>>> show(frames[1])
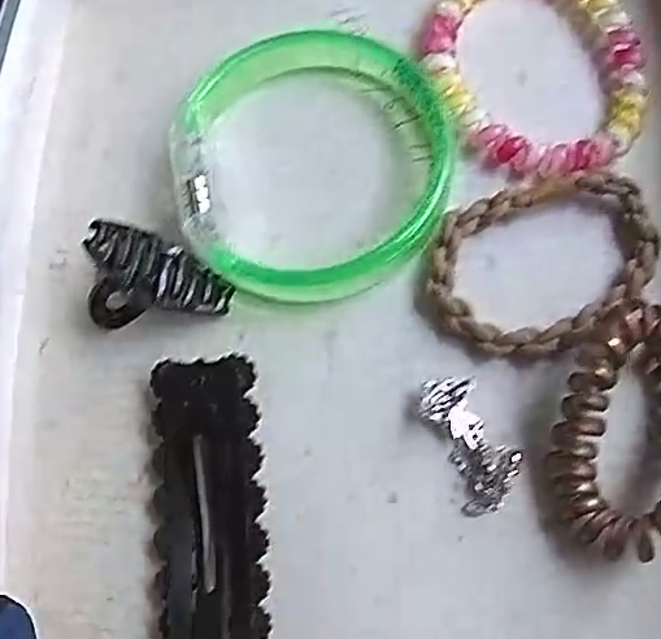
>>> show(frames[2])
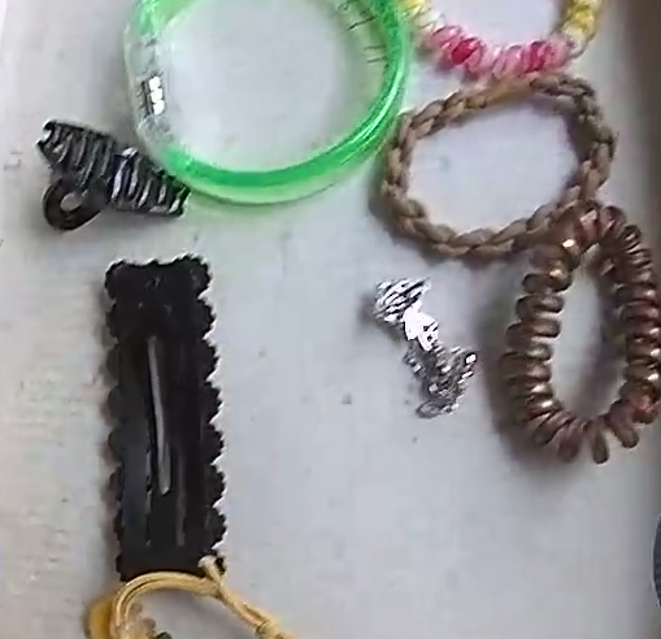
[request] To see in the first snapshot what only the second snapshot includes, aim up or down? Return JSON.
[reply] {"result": "down"}
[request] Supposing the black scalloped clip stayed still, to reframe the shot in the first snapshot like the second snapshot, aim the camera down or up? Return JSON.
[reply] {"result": "down"}
